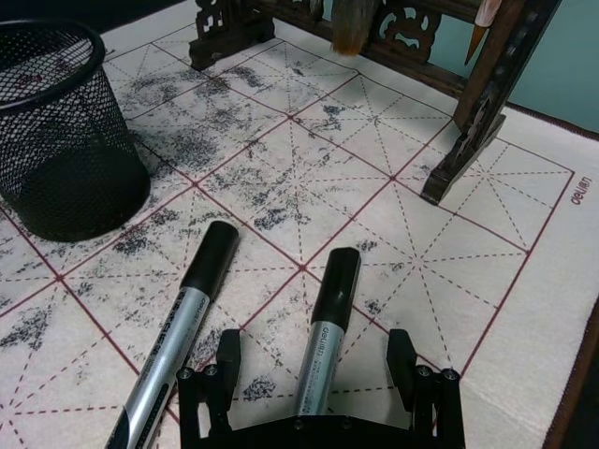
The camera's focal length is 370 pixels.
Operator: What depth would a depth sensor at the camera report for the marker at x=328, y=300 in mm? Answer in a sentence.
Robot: The estimated depth of the marker at x=328, y=300 from the camera is 188 mm.
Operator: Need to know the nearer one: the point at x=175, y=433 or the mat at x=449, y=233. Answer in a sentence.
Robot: Depth-wise, of the point at x=175, y=433 and the mat at x=449, y=233, the nearer is the point at x=175, y=433.
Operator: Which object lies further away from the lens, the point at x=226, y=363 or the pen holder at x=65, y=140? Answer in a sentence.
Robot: Comparing the pen holder at x=65, y=140 and the point at x=226, y=363, the more distant object is the pen holder at x=65, y=140.
